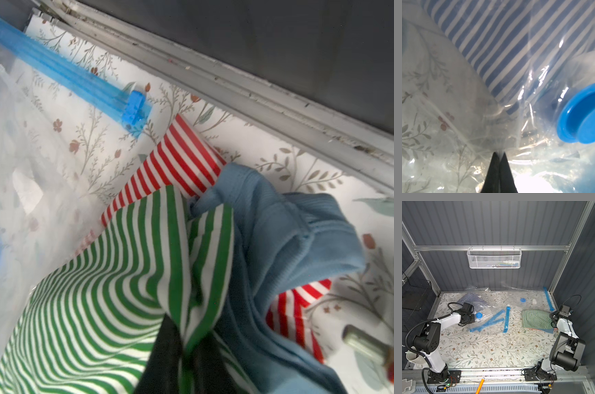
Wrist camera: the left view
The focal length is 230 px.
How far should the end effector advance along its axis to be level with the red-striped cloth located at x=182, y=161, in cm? Roughly 10.8 centimetres ahead of the tips.
